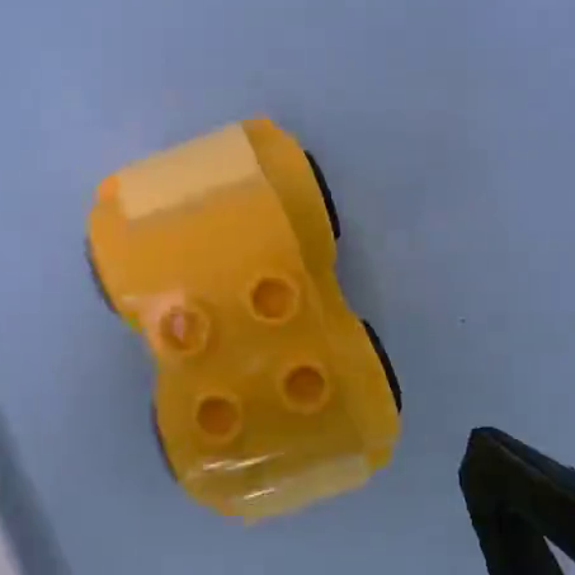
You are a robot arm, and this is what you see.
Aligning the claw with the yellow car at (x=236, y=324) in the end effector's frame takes 0.1 inches right and 0.8 inches up.
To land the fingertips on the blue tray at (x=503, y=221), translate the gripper 3.1 inches right, 1.0 inches up and 2.6 inches forward.
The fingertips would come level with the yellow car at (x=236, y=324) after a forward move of 0.6 inches.
